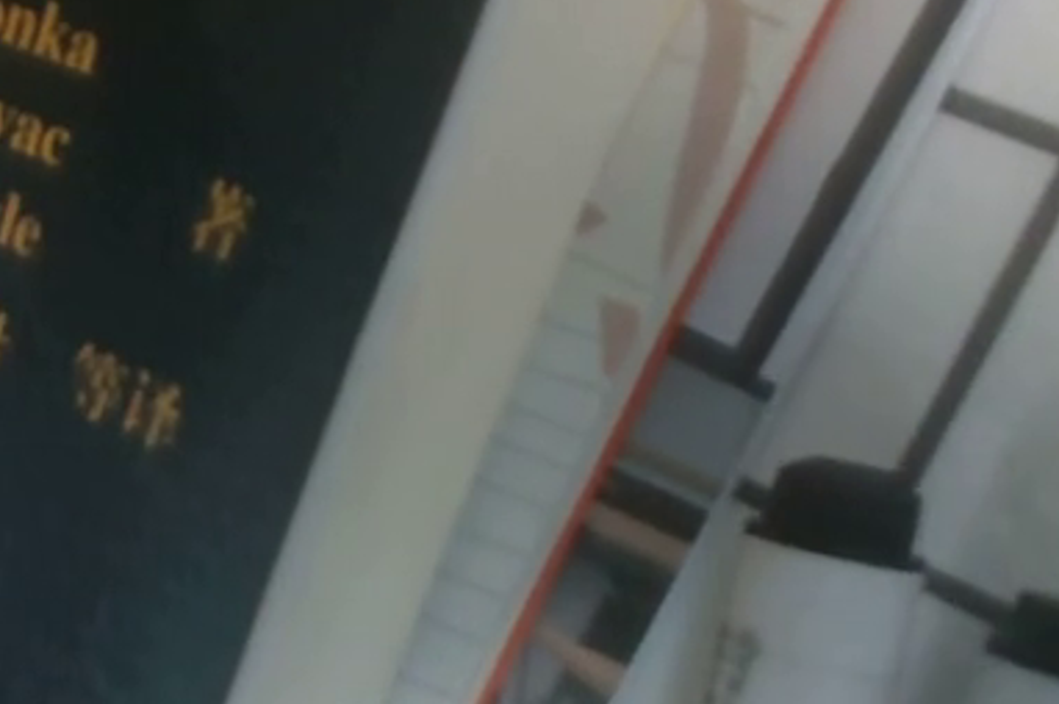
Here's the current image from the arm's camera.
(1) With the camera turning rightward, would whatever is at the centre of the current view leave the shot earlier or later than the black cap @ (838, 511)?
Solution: Earlier.
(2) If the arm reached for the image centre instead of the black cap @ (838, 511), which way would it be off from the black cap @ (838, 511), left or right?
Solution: Left.
